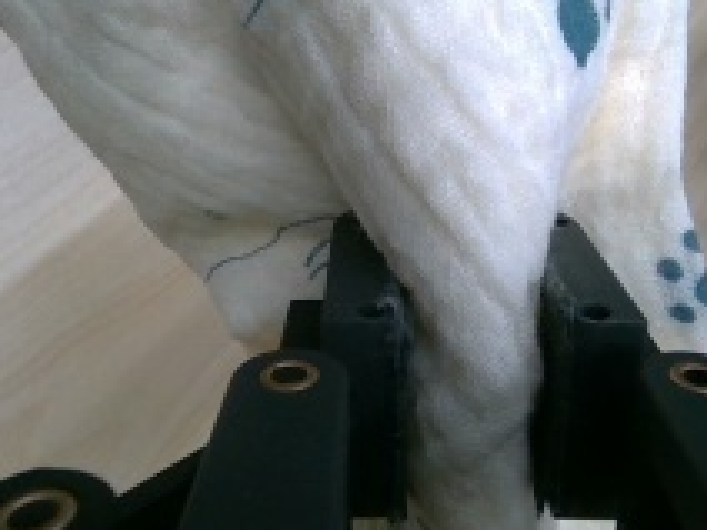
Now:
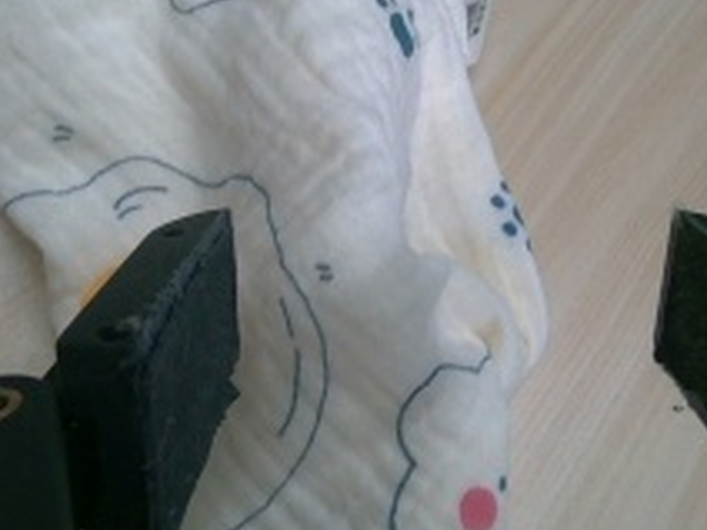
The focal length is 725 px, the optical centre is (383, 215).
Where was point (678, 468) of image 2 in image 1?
hidden
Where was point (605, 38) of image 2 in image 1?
hidden
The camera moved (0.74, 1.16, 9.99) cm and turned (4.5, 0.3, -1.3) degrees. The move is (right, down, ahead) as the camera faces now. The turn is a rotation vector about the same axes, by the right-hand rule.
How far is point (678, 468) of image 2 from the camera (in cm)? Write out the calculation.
Same point in image 1: hidden, so can't triangulate
Estimated depth ≈ 20.3 cm
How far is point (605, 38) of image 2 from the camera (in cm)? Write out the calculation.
Same point in image 1: hidden, so can't triangulate
Estimated depth ≈ 25.5 cm
